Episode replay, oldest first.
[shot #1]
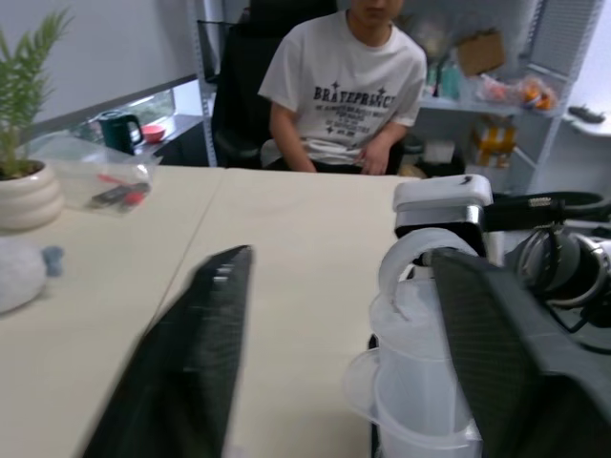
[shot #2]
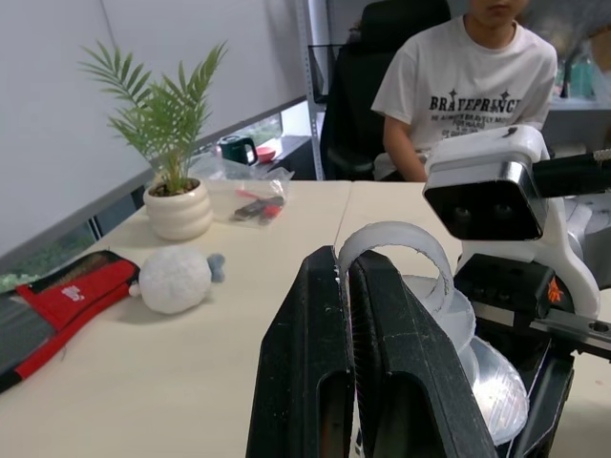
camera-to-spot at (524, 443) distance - 0.120 m
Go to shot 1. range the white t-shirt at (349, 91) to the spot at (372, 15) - 0.208 m
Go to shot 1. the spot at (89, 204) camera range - 0.567 m
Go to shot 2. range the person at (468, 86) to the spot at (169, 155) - 0.889 m
